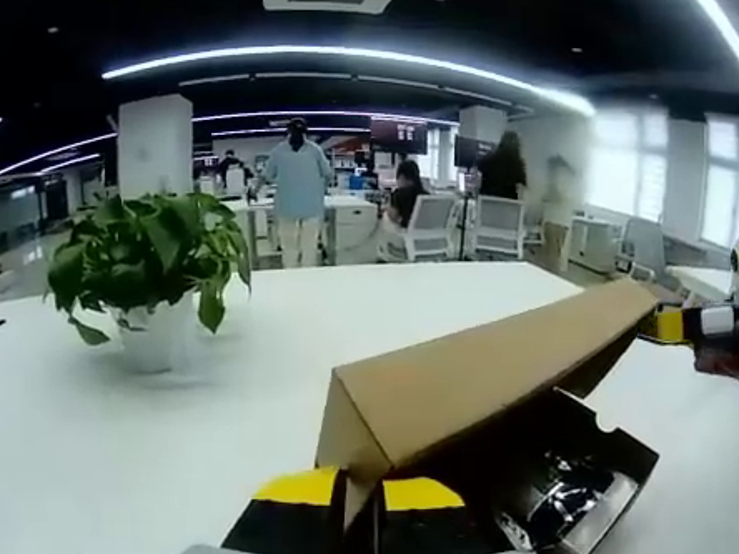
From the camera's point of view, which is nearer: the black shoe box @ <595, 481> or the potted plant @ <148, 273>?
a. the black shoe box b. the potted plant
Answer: a
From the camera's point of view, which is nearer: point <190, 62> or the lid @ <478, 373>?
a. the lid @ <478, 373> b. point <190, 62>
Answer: a
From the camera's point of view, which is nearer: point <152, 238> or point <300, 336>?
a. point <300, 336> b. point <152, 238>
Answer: b
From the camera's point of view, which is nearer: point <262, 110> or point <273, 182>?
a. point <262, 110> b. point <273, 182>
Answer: b
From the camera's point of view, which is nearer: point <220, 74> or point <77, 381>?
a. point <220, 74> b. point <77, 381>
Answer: b
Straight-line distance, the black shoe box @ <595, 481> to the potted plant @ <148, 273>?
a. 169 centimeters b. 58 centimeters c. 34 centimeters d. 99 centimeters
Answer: b
